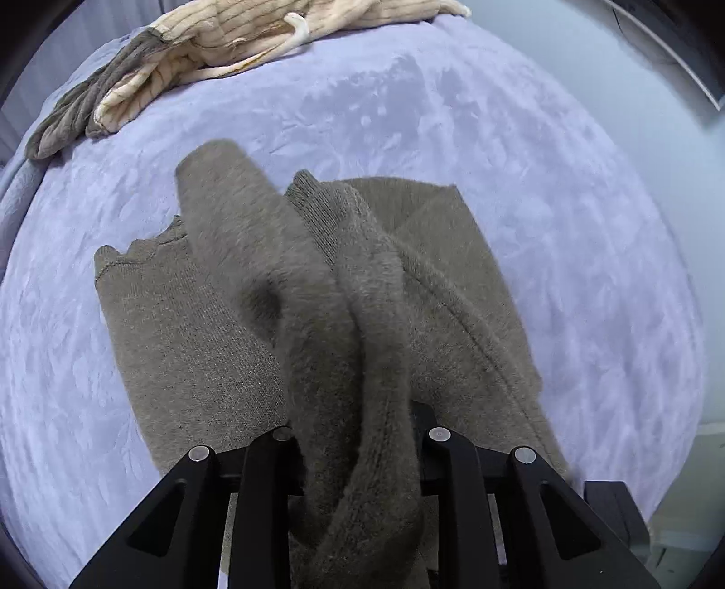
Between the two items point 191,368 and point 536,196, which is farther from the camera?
point 536,196

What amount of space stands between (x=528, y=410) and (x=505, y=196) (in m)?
0.161

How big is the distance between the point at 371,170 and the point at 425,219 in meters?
0.058

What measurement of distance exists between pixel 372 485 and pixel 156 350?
0.154m

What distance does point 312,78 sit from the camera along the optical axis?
207mm

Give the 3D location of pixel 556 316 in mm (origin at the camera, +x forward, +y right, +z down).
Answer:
(172, 142, 6)

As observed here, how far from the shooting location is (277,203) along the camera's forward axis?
0.416 ft

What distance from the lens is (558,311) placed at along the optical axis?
173 mm

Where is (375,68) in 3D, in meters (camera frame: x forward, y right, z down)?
(0.221, 0.012, -0.260)

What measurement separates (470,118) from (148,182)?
297 millimetres

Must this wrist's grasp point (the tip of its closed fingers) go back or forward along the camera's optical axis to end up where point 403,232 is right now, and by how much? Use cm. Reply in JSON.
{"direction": "forward", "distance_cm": 3.6}

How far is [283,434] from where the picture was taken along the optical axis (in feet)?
0.282

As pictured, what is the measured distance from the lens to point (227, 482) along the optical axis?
0.065m

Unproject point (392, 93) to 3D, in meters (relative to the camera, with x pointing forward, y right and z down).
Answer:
(0.210, 0.027, -0.207)

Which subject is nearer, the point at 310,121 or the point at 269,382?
the point at 269,382

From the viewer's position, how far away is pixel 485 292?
0.544 ft

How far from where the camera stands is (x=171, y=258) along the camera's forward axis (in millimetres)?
153

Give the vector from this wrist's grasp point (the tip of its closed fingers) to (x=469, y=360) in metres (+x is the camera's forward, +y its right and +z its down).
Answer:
(0.018, 0.060, -0.005)

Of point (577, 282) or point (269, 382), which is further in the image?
point (577, 282)

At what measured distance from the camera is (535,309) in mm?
172

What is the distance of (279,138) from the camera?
0.185 m

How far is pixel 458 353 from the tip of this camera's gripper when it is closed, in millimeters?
57

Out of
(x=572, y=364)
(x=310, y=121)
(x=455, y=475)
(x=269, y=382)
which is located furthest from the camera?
(x=310, y=121)

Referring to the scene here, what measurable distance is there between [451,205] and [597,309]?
0.501 feet

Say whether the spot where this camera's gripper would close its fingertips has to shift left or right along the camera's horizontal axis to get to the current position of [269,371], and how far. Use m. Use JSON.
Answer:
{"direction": "left", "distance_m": 0.045}

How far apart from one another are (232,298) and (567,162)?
314 millimetres

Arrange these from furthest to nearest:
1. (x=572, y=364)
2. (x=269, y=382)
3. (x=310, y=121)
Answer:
(x=310, y=121), (x=572, y=364), (x=269, y=382)
